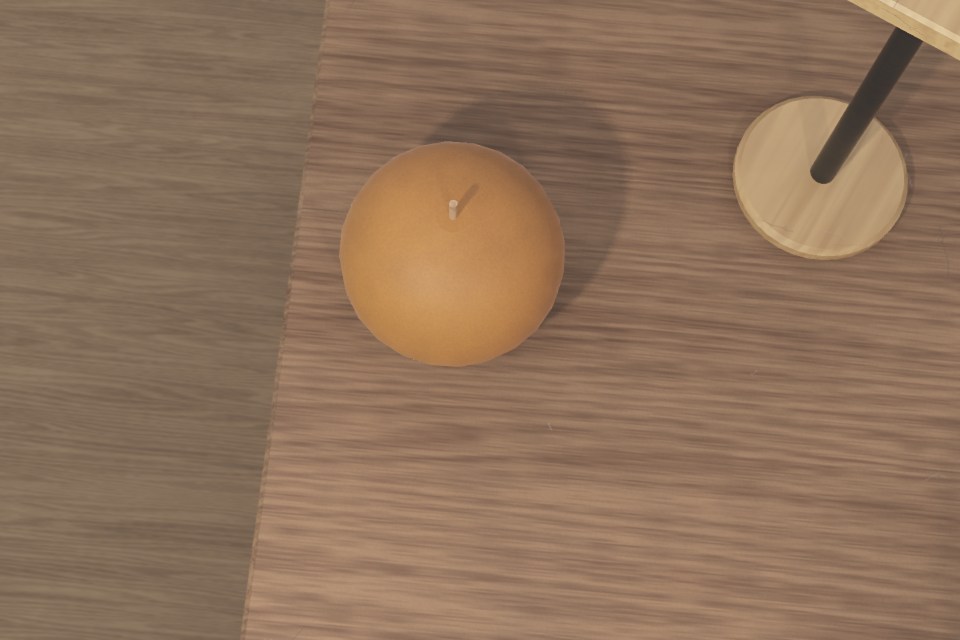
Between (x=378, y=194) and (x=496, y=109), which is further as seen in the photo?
(x=496, y=109)

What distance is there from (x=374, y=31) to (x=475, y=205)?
4.85 inches

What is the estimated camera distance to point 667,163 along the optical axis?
0.521 m

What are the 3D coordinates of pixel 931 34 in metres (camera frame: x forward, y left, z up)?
(0.337, -0.106, 0.067)

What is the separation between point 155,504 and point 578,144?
70.8 centimetres

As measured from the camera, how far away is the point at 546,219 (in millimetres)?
454

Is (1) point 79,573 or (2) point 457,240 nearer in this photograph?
(2) point 457,240

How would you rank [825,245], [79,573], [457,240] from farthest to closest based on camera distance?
[79,573]
[825,245]
[457,240]

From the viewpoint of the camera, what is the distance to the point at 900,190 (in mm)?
512

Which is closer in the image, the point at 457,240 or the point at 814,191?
the point at 457,240

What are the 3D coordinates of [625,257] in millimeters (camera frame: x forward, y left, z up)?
(510, -52, 22)

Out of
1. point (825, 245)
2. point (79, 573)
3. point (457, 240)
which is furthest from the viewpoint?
point (79, 573)

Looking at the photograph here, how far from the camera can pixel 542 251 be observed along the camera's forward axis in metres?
0.450

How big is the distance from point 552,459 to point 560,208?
9.1 cm

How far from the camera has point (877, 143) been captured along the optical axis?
51.7 centimetres

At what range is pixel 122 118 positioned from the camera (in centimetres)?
123.3

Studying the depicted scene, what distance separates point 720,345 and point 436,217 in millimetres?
121

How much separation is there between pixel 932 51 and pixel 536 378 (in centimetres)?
19.7

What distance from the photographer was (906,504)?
1.593ft

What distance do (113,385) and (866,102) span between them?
832 mm

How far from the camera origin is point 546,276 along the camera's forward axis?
0.453 metres

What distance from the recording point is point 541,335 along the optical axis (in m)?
0.501

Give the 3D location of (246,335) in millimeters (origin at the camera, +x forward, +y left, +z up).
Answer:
(1177, 191, -13)
